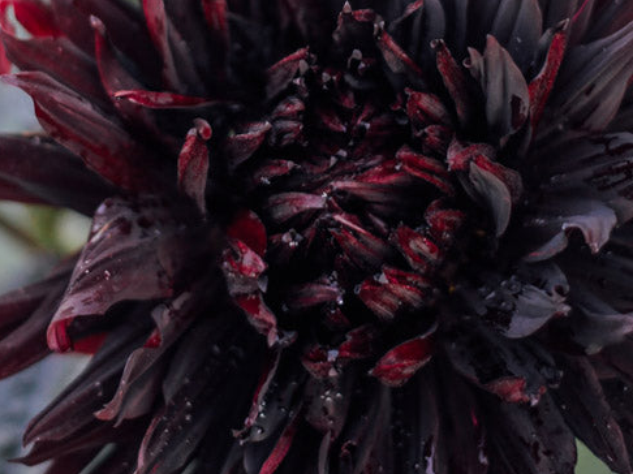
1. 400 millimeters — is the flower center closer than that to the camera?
Yes.
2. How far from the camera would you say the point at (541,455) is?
Around 231 millimeters.
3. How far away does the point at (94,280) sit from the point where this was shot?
Around 232 millimeters.
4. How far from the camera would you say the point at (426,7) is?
Around 243 millimeters.
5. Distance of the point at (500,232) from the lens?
Around 241 millimeters.
